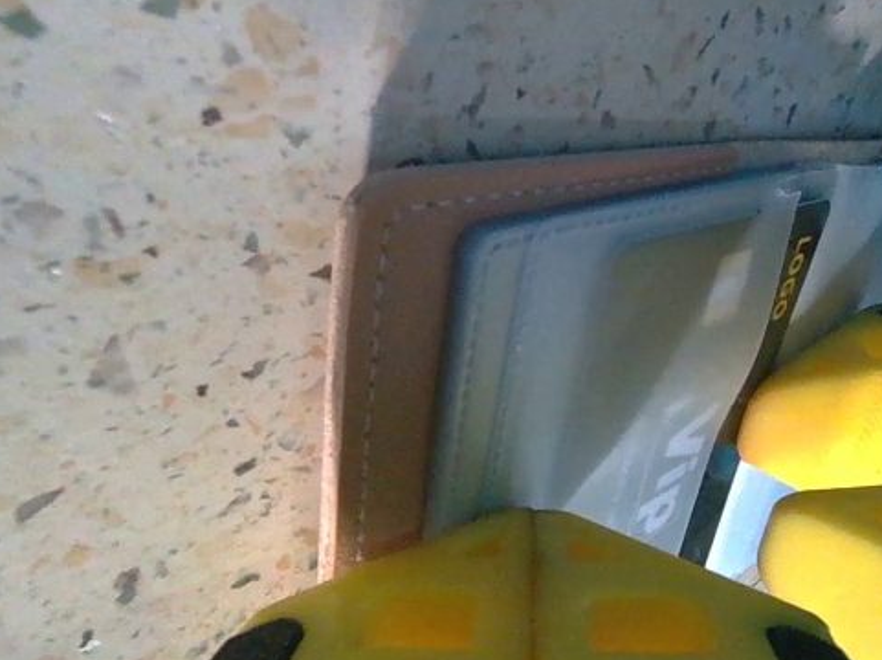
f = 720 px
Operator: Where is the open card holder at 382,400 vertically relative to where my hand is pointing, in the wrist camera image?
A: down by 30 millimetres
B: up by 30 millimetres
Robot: B: up by 30 millimetres
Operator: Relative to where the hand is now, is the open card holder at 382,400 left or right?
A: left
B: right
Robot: A: left
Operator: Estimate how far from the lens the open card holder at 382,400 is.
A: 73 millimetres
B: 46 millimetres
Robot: A: 73 millimetres
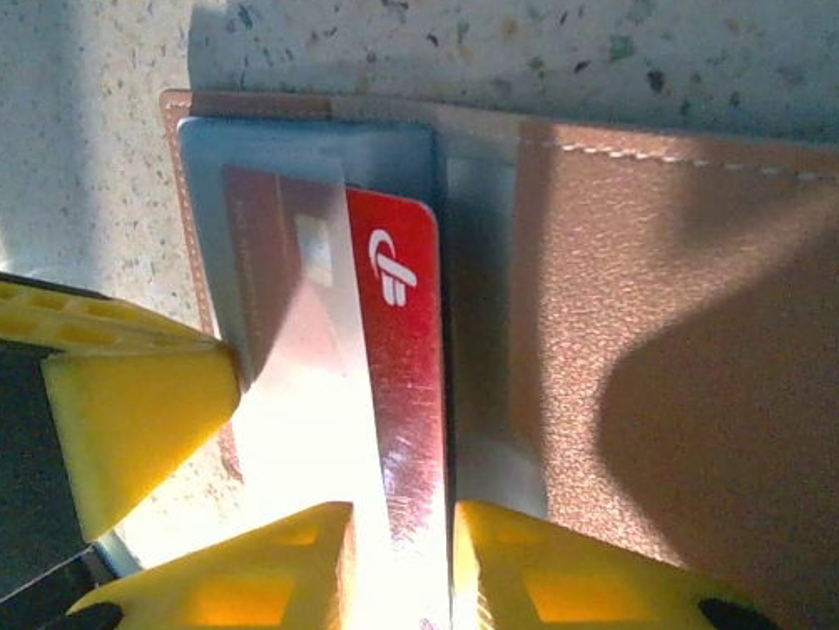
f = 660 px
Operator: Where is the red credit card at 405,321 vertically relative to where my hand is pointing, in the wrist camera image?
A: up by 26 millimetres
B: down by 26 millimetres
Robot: A: up by 26 millimetres
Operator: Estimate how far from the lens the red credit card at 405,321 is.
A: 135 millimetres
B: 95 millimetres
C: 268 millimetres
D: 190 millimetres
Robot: B: 95 millimetres
